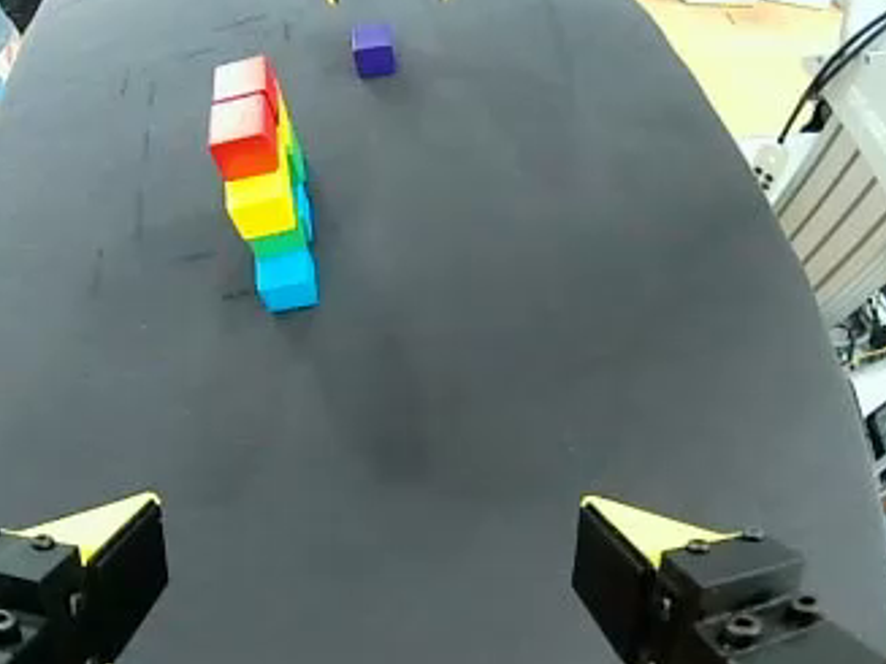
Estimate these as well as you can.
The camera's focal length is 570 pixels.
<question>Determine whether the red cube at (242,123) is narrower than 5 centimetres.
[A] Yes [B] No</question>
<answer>[A] Yes</answer>
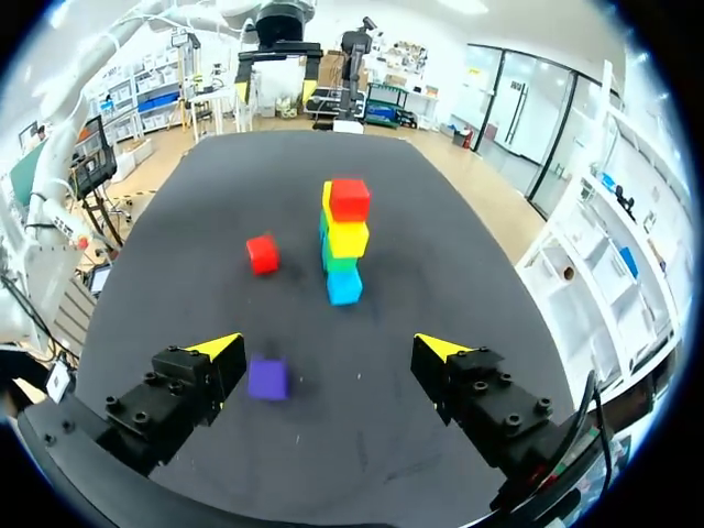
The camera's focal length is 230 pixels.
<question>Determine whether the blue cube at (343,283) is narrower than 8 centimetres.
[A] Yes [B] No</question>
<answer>[A] Yes</answer>
